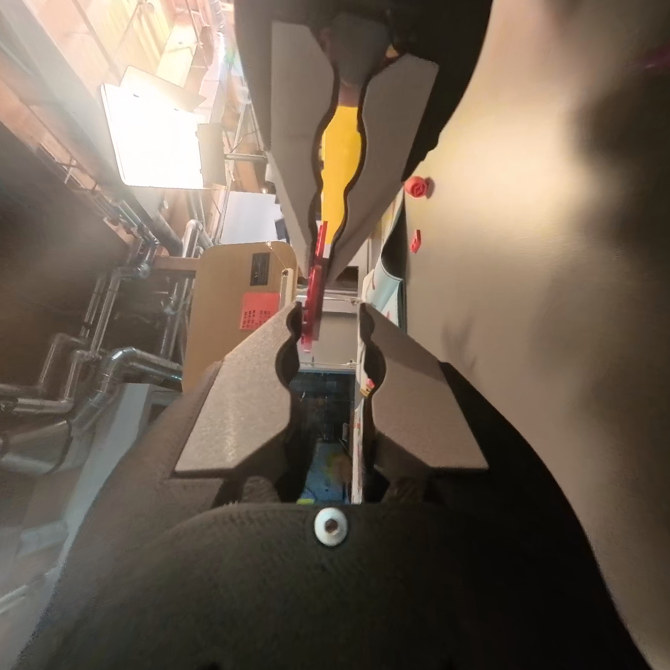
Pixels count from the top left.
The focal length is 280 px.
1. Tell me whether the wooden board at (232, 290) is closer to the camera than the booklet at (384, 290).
no
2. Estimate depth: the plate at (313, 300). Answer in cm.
Looks like 14.0 cm.
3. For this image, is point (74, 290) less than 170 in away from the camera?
yes
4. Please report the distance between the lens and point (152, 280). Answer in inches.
It's 129.6 in away.
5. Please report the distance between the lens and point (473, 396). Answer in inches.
About 3.2 in from the camera.
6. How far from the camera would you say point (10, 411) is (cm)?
Maybe 190.0 cm.
